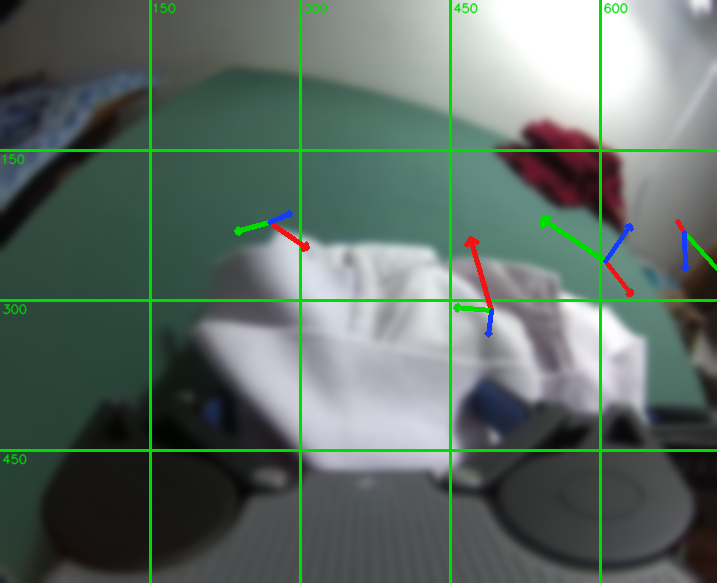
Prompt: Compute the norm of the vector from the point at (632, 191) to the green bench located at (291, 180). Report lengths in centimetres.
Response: The 3D distance between the point at (632, 191) and the green bench located at (291, 180) comes to 95.7 centimetres.

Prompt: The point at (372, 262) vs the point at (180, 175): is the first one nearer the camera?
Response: Yes.

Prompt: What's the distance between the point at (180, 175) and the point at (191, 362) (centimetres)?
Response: The distance of the point at (180, 175) from the point at (191, 362) is about 18.6 centimetres.

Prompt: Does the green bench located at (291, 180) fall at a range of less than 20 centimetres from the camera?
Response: No.

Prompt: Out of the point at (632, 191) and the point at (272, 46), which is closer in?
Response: In the comparison between the point at (632, 191) and the point at (272, 46), the closer to the camera is the point at (272, 46).

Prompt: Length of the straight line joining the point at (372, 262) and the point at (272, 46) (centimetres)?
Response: The point at (372, 262) and the point at (272, 46) are 60.6 centimetres apart.

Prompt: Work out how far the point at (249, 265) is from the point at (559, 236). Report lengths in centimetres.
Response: Taking depth into account, the point at (249, 265) and the point at (559, 236) are 39.2 centimetres apart.

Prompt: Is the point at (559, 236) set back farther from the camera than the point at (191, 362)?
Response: Yes.

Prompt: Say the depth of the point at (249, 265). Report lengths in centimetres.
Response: The depth of the point at (249, 265) is 14.1 centimetres.

